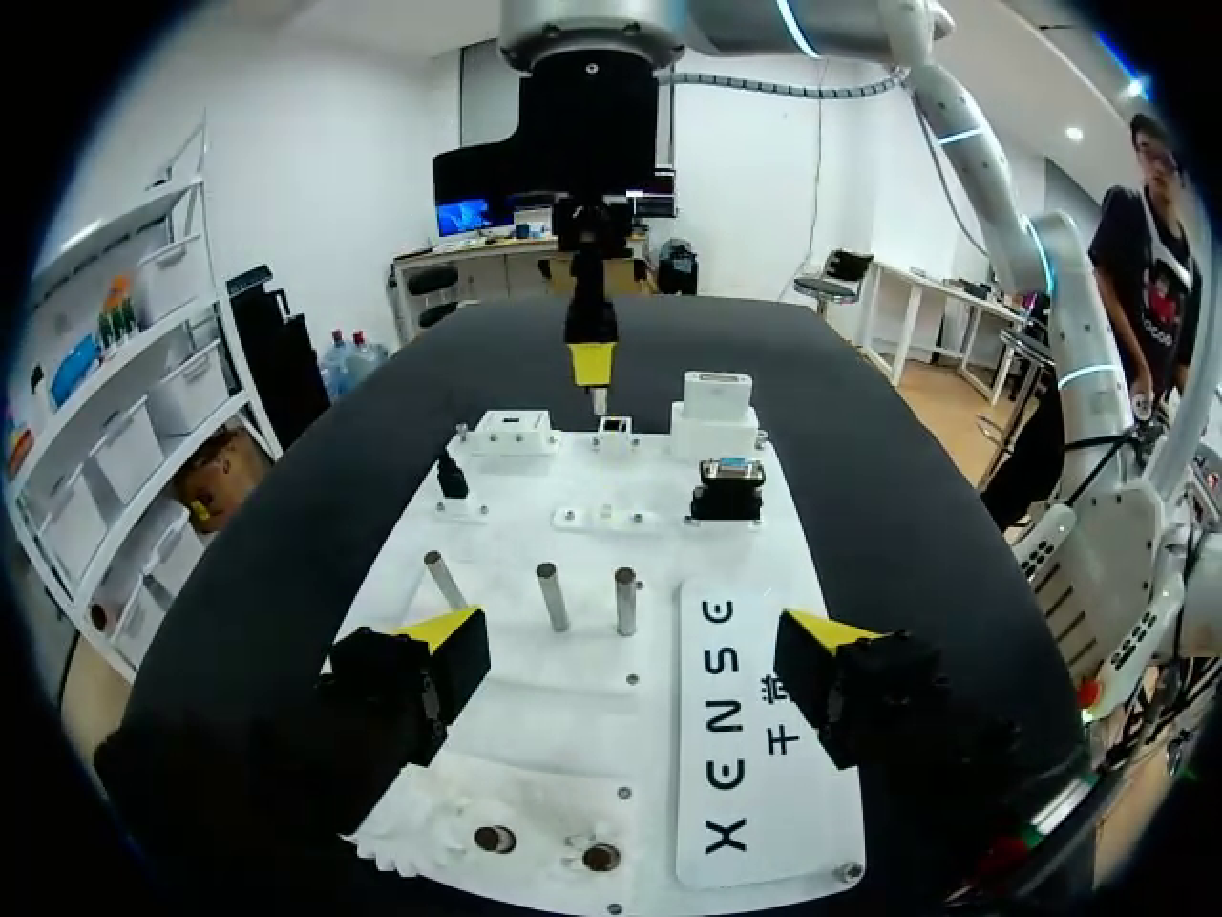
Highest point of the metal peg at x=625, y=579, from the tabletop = 49 mm
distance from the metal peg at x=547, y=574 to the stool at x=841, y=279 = 2198 mm
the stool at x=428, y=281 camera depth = 1844 mm
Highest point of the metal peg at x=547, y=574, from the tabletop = 50 mm
